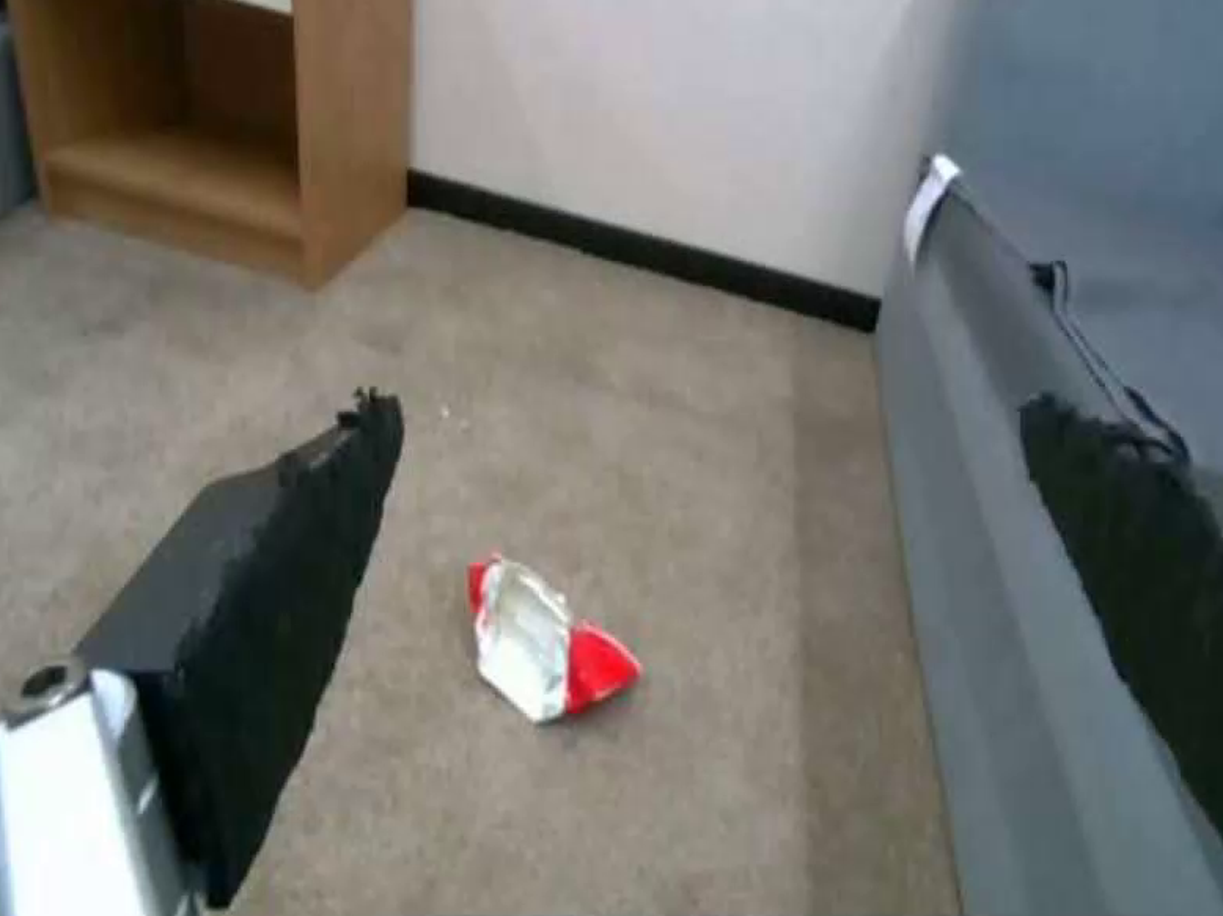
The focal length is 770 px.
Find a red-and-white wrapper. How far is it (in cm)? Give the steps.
Location: (550, 662)
Edges: (498, 690), (567, 607)
Span in pixels = sqrt((567 - 498)^2 + (690 - 607)^2) = 108 px
True span: about 8.6 cm
Depth = focal length * true span / span in pixels = 770 * 8.6 / 108 = 61.3 cm
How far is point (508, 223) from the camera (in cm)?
132.5
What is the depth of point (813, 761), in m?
0.647
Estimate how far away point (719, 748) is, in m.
0.639
